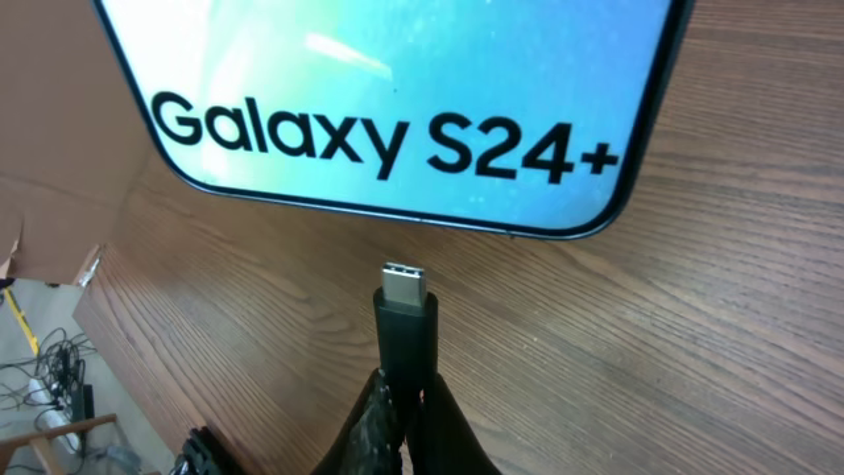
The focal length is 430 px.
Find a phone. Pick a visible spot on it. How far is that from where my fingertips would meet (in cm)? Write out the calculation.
Where the fingertips would meet: at (417, 392), depth ~ 9.5 cm
Phone: at (441, 112), depth ~ 5.5 cm
Ahead = object depth - fingertip depth = 5.5 - 9.5 = -4.0 cm
Right of the fingertips ~ 0.3 cm
Down from the fingertips ~ -5.1 cm
Distance = sqrt(ahead**2 + right**2 + down**2) = sqrt((-4.0)**2 + 0.3**2 + (-5.1)**2) = 6.5 cm
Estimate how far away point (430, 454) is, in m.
0.061
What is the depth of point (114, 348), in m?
0.644
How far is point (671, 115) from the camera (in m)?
0.352
